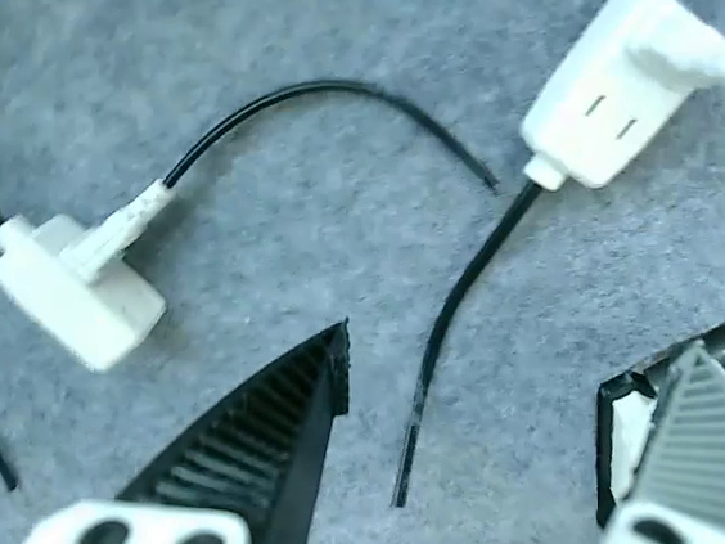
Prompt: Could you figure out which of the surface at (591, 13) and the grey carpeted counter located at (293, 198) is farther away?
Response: grey carpeted counter located at (293, 198)

